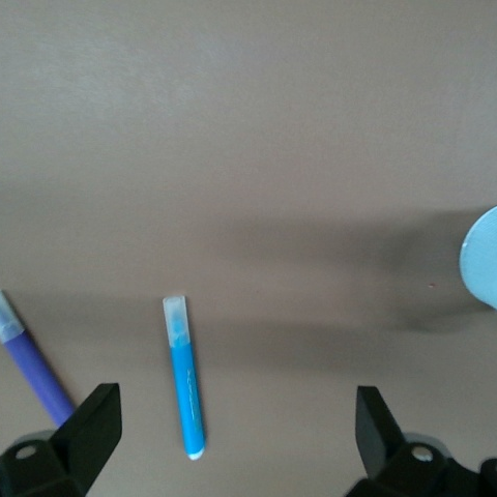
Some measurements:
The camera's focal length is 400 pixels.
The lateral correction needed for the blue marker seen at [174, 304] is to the left.
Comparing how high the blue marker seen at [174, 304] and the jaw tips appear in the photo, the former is higher.
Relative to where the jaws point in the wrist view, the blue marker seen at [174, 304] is 6mm up.
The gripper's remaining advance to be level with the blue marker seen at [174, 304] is 128mm.
